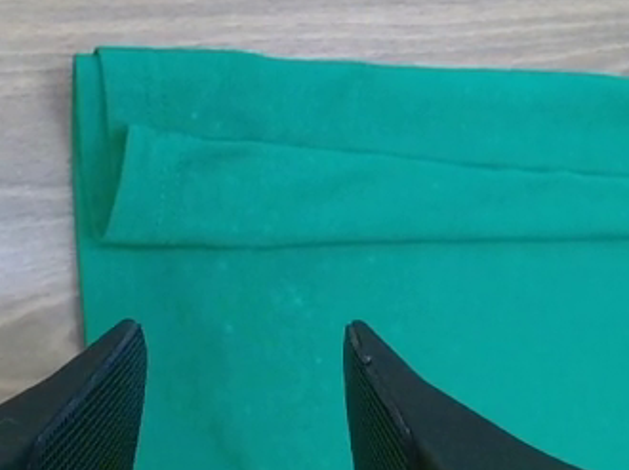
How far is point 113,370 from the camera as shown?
0.117 metres

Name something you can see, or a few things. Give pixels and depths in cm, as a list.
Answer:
- narrow strip (458, 189): 31.7 cm

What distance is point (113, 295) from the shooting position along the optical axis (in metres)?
0.255

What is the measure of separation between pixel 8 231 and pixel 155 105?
6.6cm

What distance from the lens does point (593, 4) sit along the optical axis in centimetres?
37.5

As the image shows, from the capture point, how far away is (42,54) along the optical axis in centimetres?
25.7

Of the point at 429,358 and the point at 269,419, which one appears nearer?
the point at 269,419

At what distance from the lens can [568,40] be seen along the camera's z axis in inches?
14.37

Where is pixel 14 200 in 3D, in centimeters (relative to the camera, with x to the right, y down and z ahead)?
(-10.2, -1.2, 24.7)

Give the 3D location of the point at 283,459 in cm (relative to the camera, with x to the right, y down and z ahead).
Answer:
(-1.2, 8.3, 27.4)

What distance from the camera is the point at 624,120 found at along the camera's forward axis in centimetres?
36.6

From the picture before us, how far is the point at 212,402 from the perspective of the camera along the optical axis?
265 millimetres

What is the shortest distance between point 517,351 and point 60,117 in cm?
21.1

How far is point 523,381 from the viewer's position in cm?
32.5

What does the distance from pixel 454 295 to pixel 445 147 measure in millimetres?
63

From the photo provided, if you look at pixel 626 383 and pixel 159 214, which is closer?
pixel 159 214

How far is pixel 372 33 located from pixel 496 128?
0.069 m
